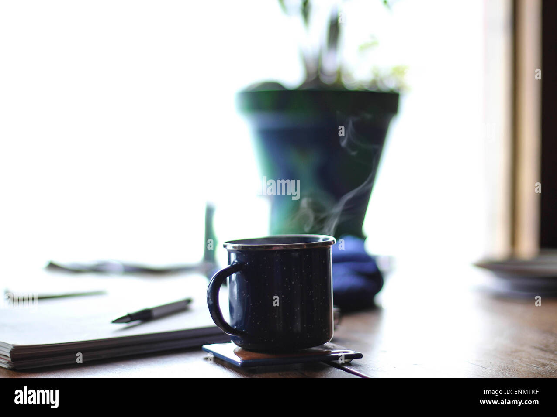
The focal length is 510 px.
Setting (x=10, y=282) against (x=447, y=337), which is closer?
(x=447, y=337)

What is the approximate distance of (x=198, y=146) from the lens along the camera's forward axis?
1.83 meters

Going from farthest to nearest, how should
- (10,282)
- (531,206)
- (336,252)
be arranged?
(531,206)
(10,282)
(336,252)

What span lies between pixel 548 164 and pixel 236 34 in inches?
53.7

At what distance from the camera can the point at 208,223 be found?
1016 millimetres

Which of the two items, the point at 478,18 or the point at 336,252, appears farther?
the point at 478,18

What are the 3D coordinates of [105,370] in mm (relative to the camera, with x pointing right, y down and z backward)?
(-150, 141, -446)

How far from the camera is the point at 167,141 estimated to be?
1828 mm

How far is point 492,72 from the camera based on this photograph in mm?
2342

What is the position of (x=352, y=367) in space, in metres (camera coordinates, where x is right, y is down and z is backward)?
(0.06, 0.14, -0.45)

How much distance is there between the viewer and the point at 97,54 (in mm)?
1736

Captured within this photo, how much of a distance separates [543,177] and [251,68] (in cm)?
129

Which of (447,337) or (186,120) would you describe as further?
(186,120)

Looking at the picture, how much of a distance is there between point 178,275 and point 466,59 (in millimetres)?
1846

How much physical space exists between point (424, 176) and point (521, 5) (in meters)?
0.85

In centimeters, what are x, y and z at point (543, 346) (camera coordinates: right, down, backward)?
(27, 14, -52)

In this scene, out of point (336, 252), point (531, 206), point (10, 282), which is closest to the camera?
point (336, 252)

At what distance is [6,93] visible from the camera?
1.66 meters

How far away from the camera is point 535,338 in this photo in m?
0.56

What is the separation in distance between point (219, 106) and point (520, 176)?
142 cm

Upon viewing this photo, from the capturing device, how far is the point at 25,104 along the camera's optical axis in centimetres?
168
